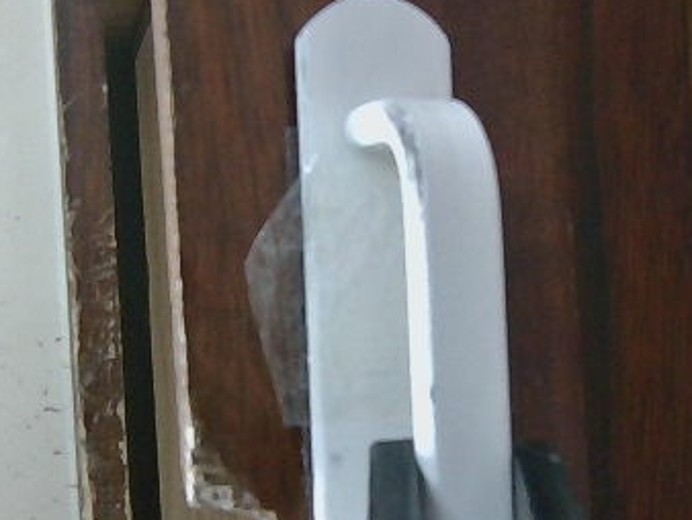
- What's the z-distance of the spot at (x=218, y=287) from the camera (cm)?
- That's 16.8 cm.
- Estimate how far from the lens the white bar at (x=433, y=332) is. Measure in cm.
- The white bar at (x=433, y=332) sits about 14.2 cm away.
- Estimate how far from the lens the spot at (x=582, y=299) is. Measure in cm.
- It's roughly 28.9 cm from the lens.
- How much is the distance from the spot at (x=430, y=406) to the spot at (x=218, y=287) (cm)?
- Just about 4.7 cm.
- quick q: the spot at (x=48, y=244) under 21 cm from the cam? Return a boolean.
- false
- Depth reading at the spot at (x=588, y=228) (cm)?
- It's roughly 29.1 cm from the lens.
- Please identify which of the spot at (x=430, y=406) and the spot at (x=537, y=218) is nearest the camera.
- The spot at (x=430, y=406), it seems.
